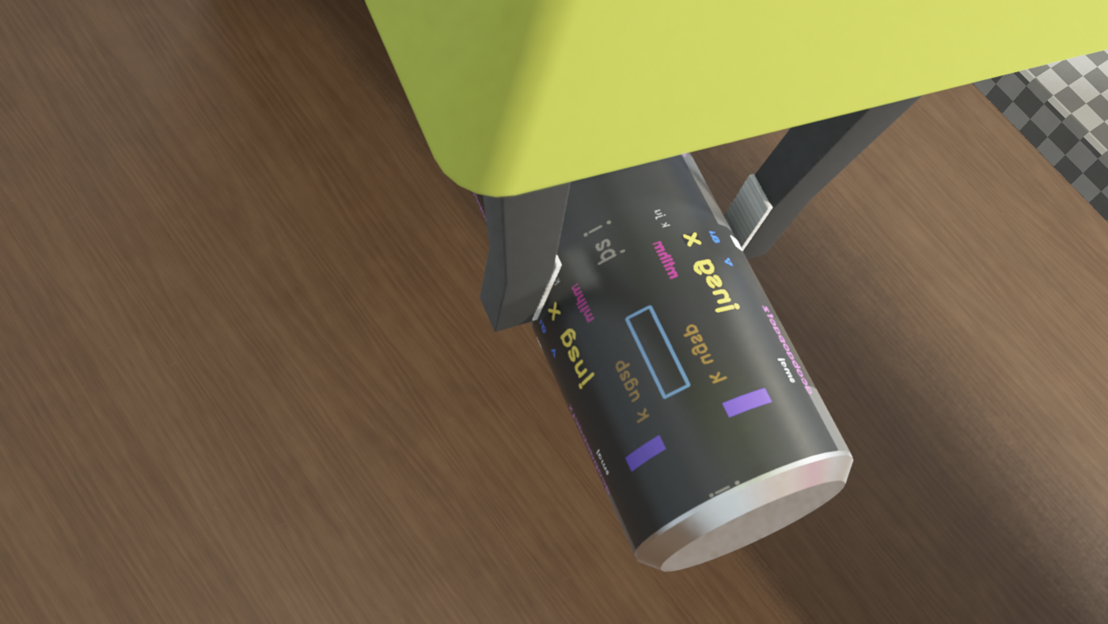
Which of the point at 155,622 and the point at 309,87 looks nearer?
the point at 155,622

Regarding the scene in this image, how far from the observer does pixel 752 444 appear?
252mm

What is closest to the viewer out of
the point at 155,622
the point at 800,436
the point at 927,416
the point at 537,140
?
the point at 537,140

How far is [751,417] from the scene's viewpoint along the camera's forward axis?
10.01 inches

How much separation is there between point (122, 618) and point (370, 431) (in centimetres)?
28.6

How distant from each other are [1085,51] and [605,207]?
103mm

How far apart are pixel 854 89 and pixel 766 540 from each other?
111.5 cm

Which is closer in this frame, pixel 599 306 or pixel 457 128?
pixel 457 128

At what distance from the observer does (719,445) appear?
0.827 feet

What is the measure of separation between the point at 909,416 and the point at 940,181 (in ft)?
1.12

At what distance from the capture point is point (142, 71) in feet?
4.47

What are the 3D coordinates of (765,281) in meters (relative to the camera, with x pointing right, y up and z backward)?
(0.244, 0.035, -1.413)

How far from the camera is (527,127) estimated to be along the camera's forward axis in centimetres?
16.3

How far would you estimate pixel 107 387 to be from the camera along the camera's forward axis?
1188mm

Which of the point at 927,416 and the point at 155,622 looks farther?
the point at 927,416

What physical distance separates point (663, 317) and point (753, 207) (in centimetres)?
4.2

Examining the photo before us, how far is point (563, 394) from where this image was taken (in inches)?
11.15

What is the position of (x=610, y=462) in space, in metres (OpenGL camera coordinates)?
(0.012, -0.033, -0.267)

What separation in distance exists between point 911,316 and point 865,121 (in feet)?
4.03

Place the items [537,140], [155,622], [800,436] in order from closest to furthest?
1. [537,140]
2. [800,436]
3. [155,622]

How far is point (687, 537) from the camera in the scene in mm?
255

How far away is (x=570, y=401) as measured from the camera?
279 mm

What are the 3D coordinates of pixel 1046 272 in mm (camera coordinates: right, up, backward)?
(607, 49, -1510)
